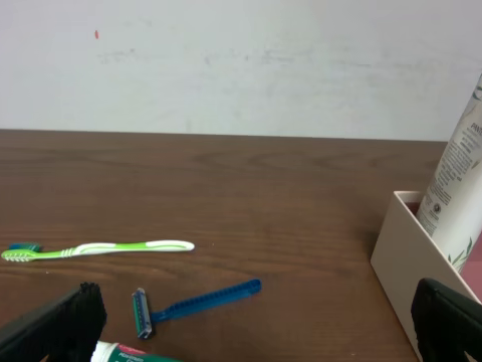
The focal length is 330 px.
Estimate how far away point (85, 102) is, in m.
0.57
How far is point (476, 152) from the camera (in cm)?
22.5
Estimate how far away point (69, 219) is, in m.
0.38
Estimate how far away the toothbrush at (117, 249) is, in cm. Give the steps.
True size ~ 19.3 cm
Edge pixels: (2, 252), (193, 248)
Apparent size = sqrt((193 - 2)**2 + (252 - 248)**2) = 191 px
Depth = focal length * true size / apparent size = 330 * 19.3 / 191 = 33.3 cm
